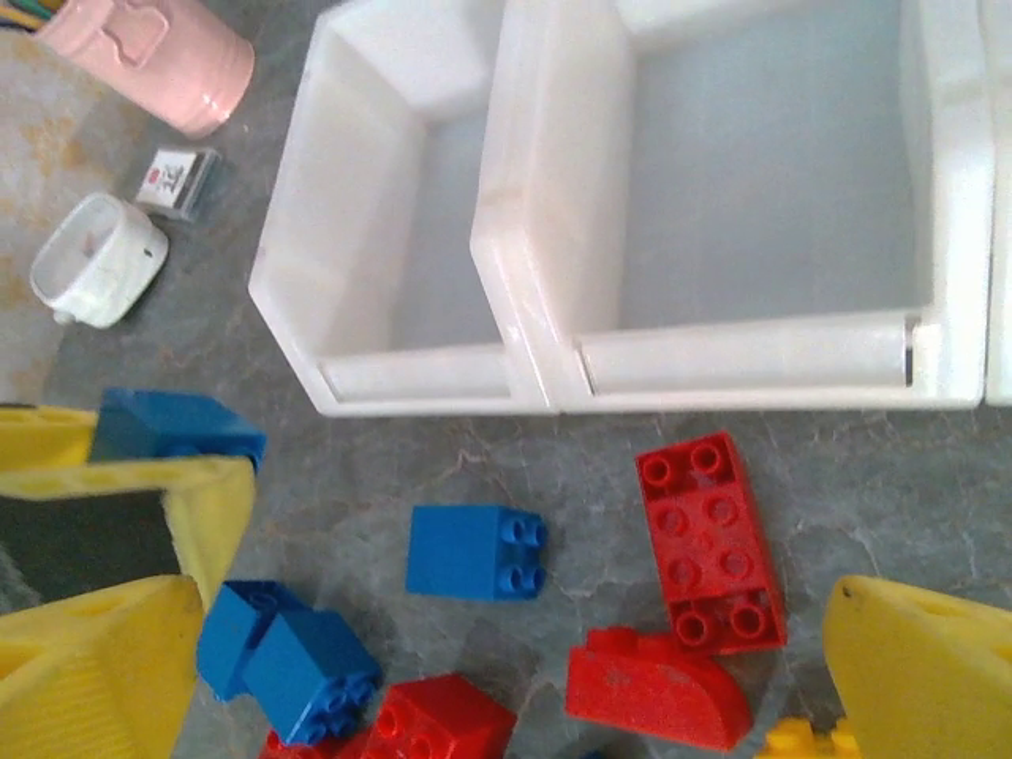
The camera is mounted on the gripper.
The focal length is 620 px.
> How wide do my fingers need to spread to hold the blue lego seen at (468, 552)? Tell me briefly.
My estimate is 31 mm.
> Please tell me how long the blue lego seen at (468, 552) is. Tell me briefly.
About 48 mm.
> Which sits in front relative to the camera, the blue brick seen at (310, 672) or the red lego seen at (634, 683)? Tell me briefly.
Pretty sure it's the red lego.
